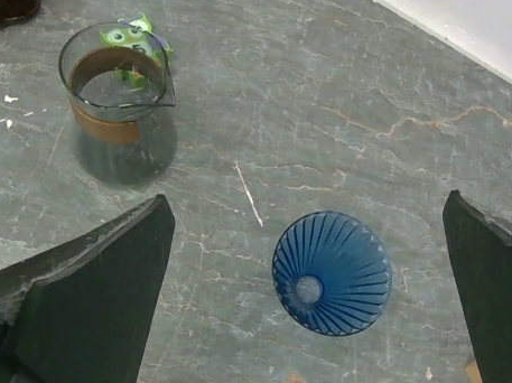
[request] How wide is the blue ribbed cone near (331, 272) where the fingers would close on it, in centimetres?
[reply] I'd estimate 9.3 cm.
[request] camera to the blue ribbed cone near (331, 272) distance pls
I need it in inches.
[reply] 16.6 in.
